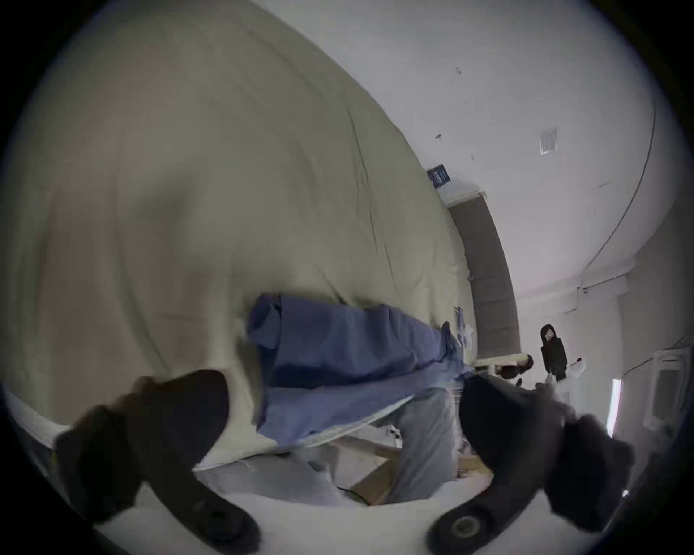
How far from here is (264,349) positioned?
14.4cm

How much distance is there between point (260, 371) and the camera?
0.462ft

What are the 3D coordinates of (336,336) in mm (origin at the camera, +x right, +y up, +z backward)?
(-9, -50, -171)

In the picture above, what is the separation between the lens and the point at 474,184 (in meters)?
1.239

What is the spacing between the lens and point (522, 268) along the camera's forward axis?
6.763 ft

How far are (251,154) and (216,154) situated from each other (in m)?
0.038

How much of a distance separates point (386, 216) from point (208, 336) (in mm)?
355

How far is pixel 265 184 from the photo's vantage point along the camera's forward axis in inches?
6.99

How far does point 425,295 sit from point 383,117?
0.725m

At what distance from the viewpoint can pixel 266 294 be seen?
0.520 ft

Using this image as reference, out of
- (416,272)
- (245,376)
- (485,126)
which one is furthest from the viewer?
(485,126)

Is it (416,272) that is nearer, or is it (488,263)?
(416,272)

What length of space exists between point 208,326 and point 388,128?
2.853 feet

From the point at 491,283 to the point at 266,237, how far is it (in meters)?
1.288

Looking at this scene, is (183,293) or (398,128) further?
(398,128)

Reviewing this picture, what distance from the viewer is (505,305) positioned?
961 millimetres

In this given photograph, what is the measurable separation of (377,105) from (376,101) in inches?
4.87

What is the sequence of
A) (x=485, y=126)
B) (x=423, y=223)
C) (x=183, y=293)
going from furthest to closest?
(x=485, y=126) > (x=423, y=223) > (x=183, y=293)

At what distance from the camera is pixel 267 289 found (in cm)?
16.3

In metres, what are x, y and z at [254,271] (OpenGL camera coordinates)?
(-0.076, 0.005, -0.156)

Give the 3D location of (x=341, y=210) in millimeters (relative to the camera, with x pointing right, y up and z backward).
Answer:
(-8, 92, -267)

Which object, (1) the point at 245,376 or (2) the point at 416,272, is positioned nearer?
(1) the point at 245,376

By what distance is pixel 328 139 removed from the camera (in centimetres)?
28.4
